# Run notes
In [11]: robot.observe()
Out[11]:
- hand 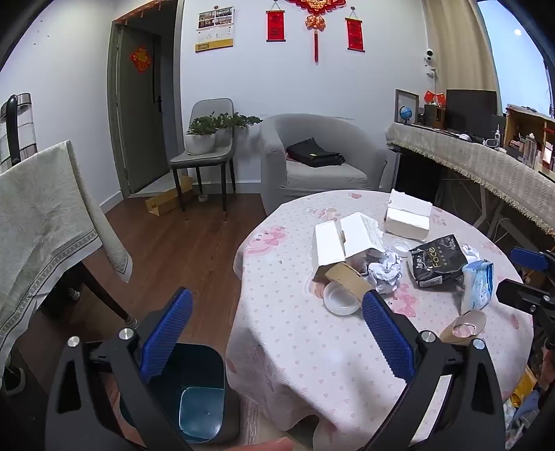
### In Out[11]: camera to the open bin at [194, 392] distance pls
48.1 centimeters, roughly.

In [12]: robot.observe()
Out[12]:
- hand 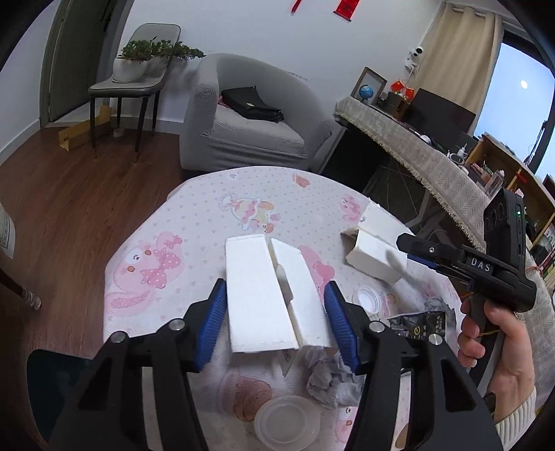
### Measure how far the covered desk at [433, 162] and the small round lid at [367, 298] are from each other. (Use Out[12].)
Straight line: 91.8 centimeters.

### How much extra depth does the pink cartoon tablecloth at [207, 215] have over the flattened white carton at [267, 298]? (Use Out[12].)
9.2 centimeters, approximately.

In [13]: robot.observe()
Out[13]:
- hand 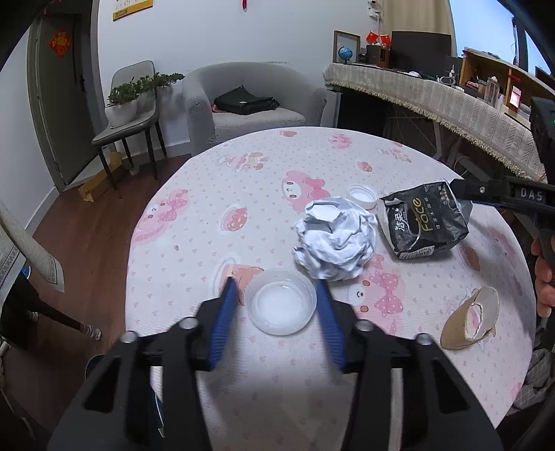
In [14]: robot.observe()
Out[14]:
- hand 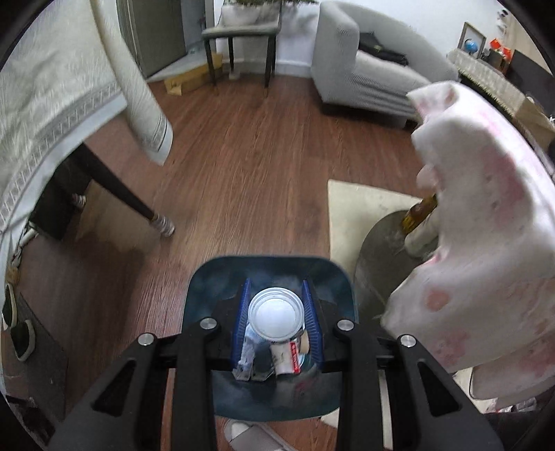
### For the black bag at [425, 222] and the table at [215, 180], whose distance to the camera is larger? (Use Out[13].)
The table is the farther one.

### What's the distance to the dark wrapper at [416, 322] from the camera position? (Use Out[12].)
I'd say 14.5 centimeters.

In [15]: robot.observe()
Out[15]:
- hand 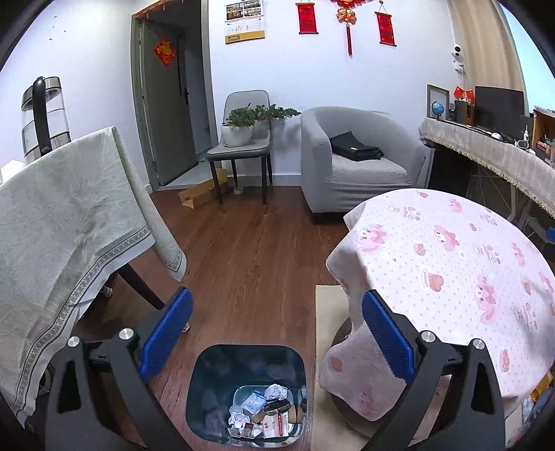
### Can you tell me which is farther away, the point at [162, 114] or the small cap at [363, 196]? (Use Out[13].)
Probably the point at [162, 114].

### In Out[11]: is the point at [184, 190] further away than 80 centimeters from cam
Yes.

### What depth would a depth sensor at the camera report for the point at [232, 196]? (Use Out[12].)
About 22.6 centimeters.

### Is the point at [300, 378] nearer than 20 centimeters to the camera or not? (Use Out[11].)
Yes.

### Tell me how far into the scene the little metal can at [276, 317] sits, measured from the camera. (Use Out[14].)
11.4 centimeters or so.

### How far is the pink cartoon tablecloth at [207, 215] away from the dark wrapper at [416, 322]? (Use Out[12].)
About 21.6 centimeters, straight-line.

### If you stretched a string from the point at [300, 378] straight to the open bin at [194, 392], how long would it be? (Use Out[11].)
My estimate is 58.8 centimeters.

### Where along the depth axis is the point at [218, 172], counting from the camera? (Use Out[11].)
The point at [218, 172] sits about 174.4 centimeters away.

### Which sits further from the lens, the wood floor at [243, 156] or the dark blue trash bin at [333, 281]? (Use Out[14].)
It would be the wood floor.

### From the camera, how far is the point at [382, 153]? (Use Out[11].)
Its depth is about 102.4 centimeters.

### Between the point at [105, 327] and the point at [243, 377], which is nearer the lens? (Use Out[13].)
The point at [243, 377] is in front.

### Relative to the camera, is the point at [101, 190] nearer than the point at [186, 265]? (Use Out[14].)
No.

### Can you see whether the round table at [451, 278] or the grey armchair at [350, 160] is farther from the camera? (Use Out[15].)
The grey armchair is farther.

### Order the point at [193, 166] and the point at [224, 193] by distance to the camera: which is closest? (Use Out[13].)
That's the point at [224, 193].

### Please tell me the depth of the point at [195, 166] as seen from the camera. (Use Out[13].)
Roughly 24.7 centimeters.

